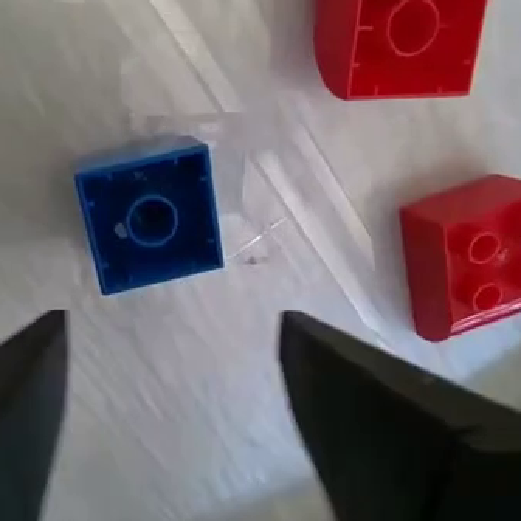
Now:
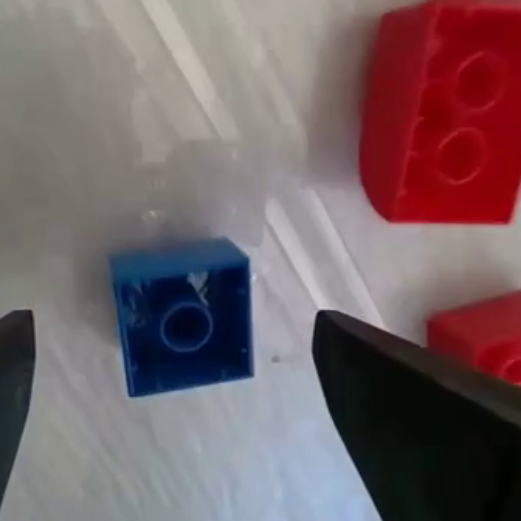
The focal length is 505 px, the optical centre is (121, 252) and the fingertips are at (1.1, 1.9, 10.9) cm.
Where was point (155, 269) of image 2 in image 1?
[116, 163]
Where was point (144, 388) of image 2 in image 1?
[116, 283]
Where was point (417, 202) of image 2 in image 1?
[371, 77]
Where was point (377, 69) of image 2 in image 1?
out of view
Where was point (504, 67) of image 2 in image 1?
out of view
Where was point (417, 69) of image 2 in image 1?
out of view
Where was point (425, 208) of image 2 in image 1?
[379, 83]
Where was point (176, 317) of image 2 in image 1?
[140, 211]
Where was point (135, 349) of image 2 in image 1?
[104, 246]
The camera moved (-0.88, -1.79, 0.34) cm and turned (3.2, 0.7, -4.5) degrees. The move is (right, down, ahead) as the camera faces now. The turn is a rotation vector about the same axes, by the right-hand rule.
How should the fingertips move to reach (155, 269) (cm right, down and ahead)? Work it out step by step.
Match in image 1: (116, 163)
Lens distortion: small
With the camera's turn undone = (116, 163) rotated by (-3.2, -0.7, 4.5) degrees = (116, 191)
Shift in y = 191 − 269 = -78 px
Pixels from centre = 191 − 252 = -61 px
Depth = (focal length × move down − pixels from centre × move ahead) ÷ shift = (505 × (-1.79) − (-61) × 0.34) ÷ (-78) = (-903.95 − (-20.74)) ÷ (-78) = -883.21 ÷ (-78) = 11.3 cm
Right of the camera = (x − centre x) × depth ÷ focal length = (155 − 121) × 11.3 ÷ 505 = 0.8 cm
Down from the camera = (y − centre y) × depth ÷ focal length = (269 − 252) × 11.3 ÷ 505 = 0.4 cm
From the fingertips = (right, down, depth) − fingertips = (0.8, 0.4, 11.3) − (1.1, 1.9, 10.9) = (-0.3, -1.5, 0.4) cm
Between the fingers? maybe
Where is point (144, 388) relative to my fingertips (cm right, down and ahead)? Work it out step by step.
Match in image 1: (116, 283)
Lens distortion: small
With the camera's turn undone = (116, 283) rotated by (-3.2, -0.7, 4.5) degrees = (106, 311)
Shift in y = 311 − 388 = -77 px
Pixels from centre = 311 − 252 = 59 px
Depth = (focal length × move down − pixels from centre × move ahead) ÷ shift = (505 × (-1.79) − 59 × 0.34) ÷ (-77) = (-903.95 − 20.06) ÷ (-77) = -924.01 ÷ (-77) = 12.0 cm
Right of the camera = (x − centre x) × depth ÷ focal length = (144 − 121) × 12.0 ÷ 505 = 0.5 cm
Down from the camera = (y − centre y) × depth ÷ focal length = (388 − 252) × 12.0 ÷ 505 = 3.2 cm
From the fingertips = (right, down, depth) − fingertips = (0.5, 3.2, 12.0) − (1.1, 1.9, 10.9) = (-0.6, 1.3, 1.1) cm
Between the fingers? maybe
